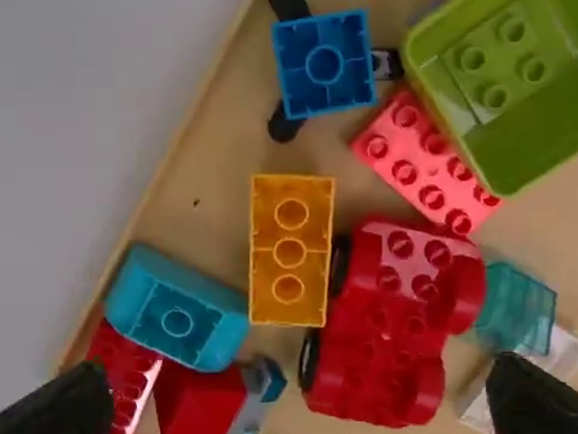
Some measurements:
Report the depth value at the orange block located at 291,250. Answer in centimetres. Tell me briefly.
Looks like 19.5cm.

What's the camera depth reading for the blue block located at 325,64? Answer in centimetres. Tell me briefly.
16.8cm, roughly.

What's the range from the camera to point 527,392? Answer in centimetres. Tell me briefly.
Estimated at 7.7cm.

From this vantage point, how far off is point 464,296? Answer in centimetres. Tell me briefly.
Roughly 18.9cm.

how far between the red car located at 385,327 and the orange block located at 291,250
Answer in centimetres. Tell me briefly.
Looks like 5.3cm.

Give me the range from the camera to point 28,327. Answer in centimetres. Tell me briefly.
Around 23.3cm.

What's the camera's distance to the red car located at 385,327? Answer in centimetres. Tell me briefly.
It's roughly 20.3cm from the lens.

Work out whether point 10,40 or point 93,319 is the more distant one. Tell me briefly.
Point 93,319 is deeper.

